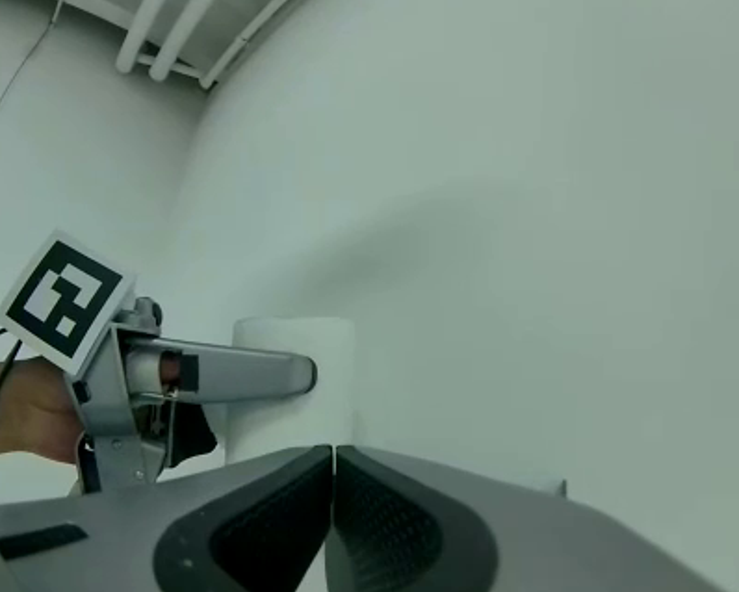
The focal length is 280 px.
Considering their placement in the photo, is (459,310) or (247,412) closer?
(247,412)

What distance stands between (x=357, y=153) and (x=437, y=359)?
30.1 centimetres

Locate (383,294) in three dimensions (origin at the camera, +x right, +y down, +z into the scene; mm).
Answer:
(15, -2, 299)

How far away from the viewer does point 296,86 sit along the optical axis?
0.577 meters

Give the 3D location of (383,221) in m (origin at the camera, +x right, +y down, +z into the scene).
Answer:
(0.017, -0.086, 0.323)

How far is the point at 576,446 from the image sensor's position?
16.9 cm

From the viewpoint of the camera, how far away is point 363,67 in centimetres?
43.4

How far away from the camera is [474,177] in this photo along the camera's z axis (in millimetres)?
269

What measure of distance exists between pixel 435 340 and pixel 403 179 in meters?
0.190

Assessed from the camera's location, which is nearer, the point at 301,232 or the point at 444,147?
the point at 444,147

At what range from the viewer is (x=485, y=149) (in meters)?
0.268

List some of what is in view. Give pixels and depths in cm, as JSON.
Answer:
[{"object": "roll", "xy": [322, 409], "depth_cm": 15.6}]

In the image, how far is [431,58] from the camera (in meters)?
0.343

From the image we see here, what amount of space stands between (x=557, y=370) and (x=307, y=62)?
0.807m

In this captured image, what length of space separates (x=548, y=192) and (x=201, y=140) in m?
1.333

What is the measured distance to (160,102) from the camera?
1.054 m

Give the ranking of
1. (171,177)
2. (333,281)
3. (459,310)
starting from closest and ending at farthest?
1. (459,310)
2. (333,281)
3. (171,177)

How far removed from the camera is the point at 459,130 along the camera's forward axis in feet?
0.957
